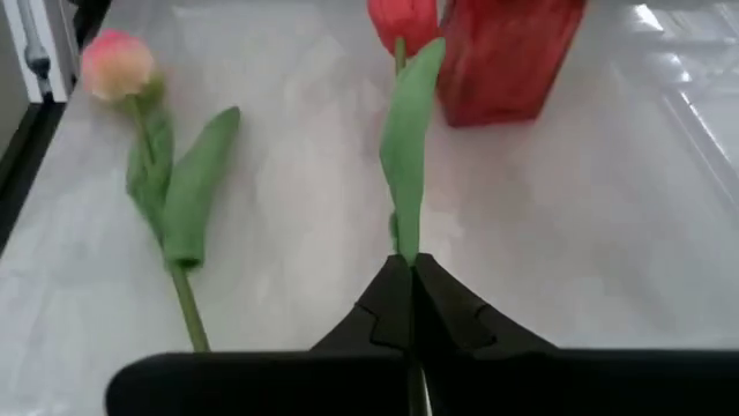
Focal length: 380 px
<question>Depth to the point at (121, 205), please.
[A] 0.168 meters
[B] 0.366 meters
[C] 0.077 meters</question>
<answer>A</answer>
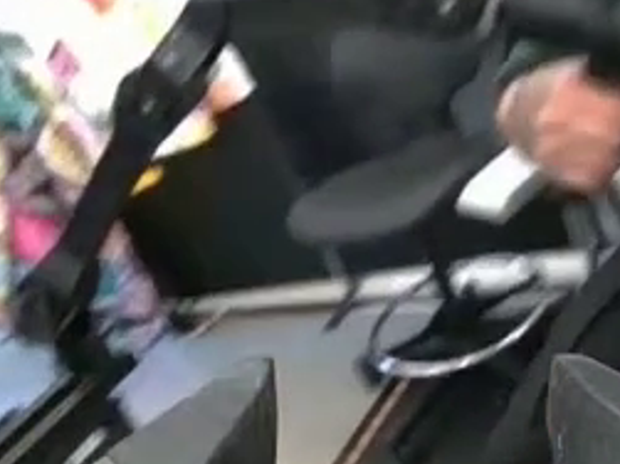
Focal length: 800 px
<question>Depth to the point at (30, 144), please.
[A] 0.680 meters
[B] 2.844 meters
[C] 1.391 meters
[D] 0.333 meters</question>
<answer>B</answer>
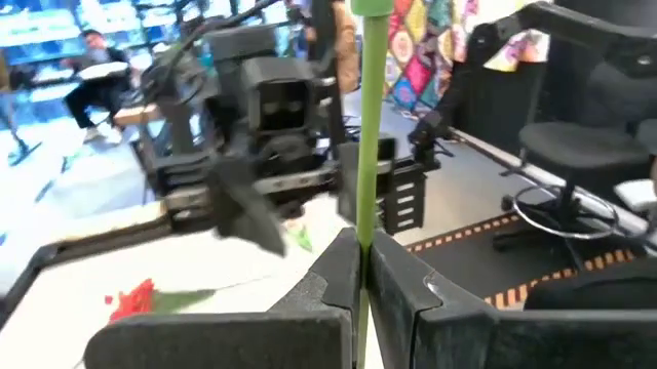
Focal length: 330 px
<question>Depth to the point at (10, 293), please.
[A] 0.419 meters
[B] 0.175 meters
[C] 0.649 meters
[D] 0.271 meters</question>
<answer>C</answer>
